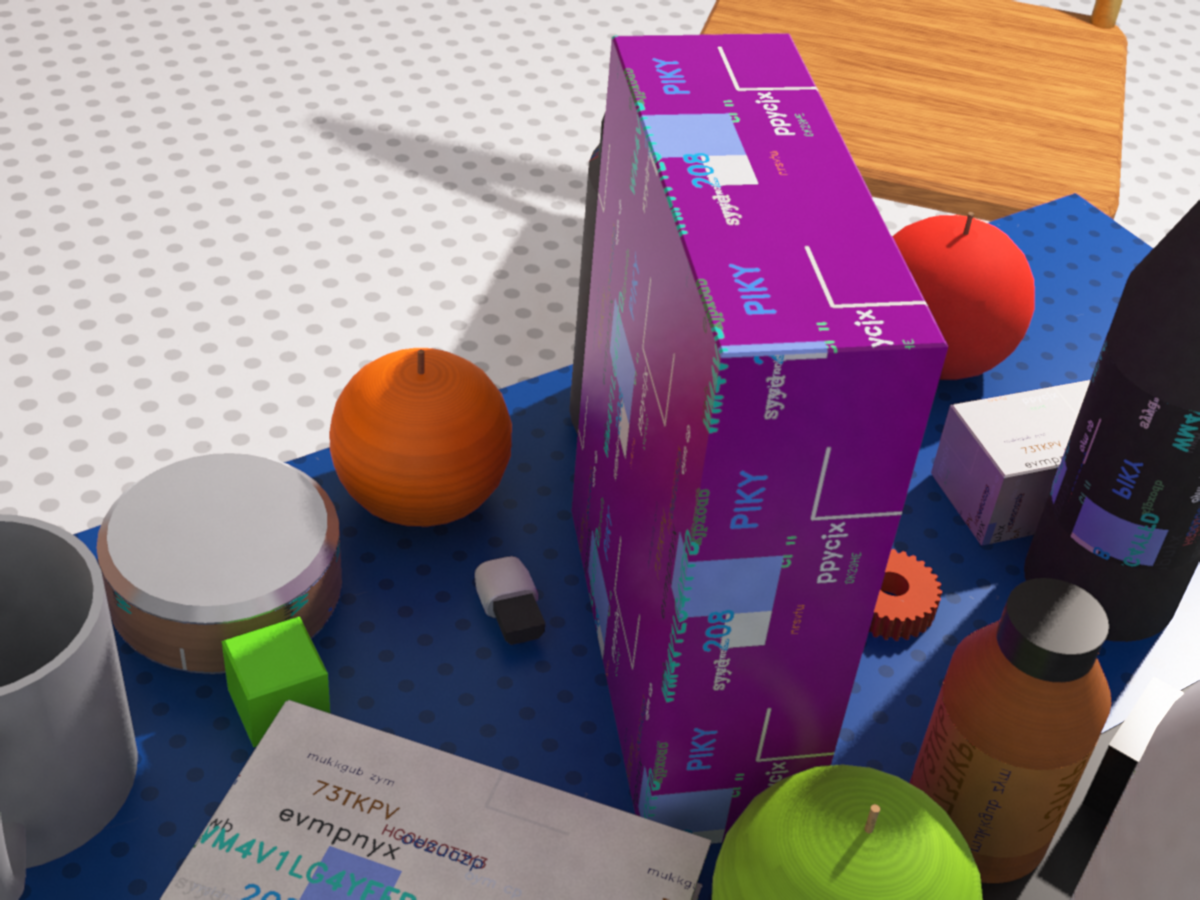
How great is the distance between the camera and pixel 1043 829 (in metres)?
0.509

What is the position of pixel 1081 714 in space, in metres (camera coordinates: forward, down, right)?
(0.477, 0.079, 0.144)

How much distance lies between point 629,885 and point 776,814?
5.6cm

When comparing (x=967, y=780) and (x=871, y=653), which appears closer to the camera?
(x=967, y=780)

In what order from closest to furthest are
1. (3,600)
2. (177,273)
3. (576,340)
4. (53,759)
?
1. (53,759)
2. (3,600)
3. (576,340)
4. (177,273)

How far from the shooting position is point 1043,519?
2.009 feet

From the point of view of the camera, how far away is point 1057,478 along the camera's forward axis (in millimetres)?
599

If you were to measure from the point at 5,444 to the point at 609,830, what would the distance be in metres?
1.463

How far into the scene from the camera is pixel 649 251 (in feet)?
1.507

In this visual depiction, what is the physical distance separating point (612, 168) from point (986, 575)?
0.237m

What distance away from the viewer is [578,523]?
2.040ft

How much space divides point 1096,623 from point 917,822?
0.264 ft

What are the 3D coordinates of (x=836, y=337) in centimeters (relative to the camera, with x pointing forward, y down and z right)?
(39.2, -2.8, 5.8)

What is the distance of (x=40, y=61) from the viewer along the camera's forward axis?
7.913 feet

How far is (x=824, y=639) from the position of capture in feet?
1.522

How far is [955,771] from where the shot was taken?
0.500m

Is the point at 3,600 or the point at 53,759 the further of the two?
the point at 3,600
